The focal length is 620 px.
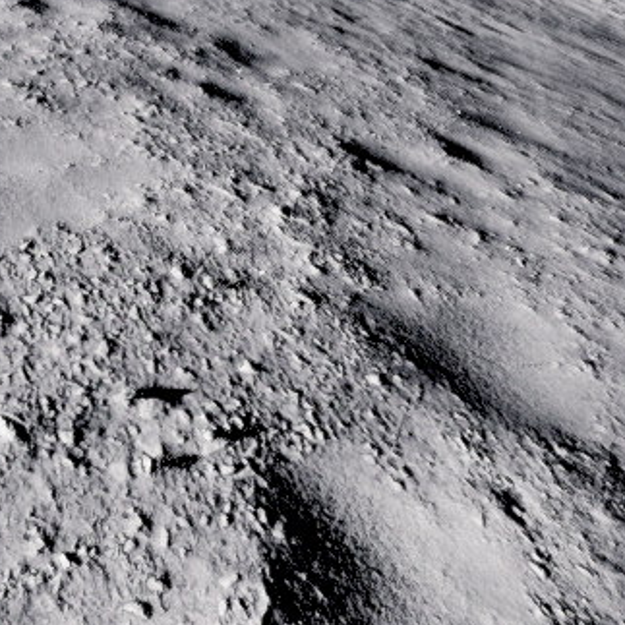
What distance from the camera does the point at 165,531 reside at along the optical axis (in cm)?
173

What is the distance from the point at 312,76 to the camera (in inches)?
233

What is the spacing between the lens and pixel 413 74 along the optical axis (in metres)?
7.12

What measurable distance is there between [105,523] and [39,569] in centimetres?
21

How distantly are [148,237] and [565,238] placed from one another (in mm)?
2730

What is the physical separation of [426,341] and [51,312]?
5.22 feet

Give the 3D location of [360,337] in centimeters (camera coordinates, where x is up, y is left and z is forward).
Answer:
(-10, -19, 270)

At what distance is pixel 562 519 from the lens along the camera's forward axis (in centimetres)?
222

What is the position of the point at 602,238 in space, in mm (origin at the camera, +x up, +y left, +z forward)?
(489, -1853, 4391)

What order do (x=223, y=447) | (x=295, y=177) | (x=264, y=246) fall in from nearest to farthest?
1. (x=223, y=447)
2. (x=264, y=246)
3. (x=295, y=177)

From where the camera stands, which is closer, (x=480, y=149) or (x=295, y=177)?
(x=295, y=177)

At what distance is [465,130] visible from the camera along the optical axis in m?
5.76

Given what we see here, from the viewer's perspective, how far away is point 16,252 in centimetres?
248

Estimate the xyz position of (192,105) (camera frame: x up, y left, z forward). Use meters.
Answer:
(1.51, 0.89, 4.38)

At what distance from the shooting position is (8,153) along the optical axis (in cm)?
309

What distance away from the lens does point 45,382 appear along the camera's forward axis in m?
2.00

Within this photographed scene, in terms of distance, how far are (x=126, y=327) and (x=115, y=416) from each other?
1.48 ft

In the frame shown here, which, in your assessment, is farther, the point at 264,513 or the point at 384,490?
the point at 384,490

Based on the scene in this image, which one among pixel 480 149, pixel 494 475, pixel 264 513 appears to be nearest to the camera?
pixel 264 513

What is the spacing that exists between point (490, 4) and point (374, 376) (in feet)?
47.8

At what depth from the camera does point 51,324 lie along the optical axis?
222 centimetres

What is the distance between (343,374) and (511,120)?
491 centimetres

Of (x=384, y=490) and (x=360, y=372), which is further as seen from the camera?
(x=360, y=372)
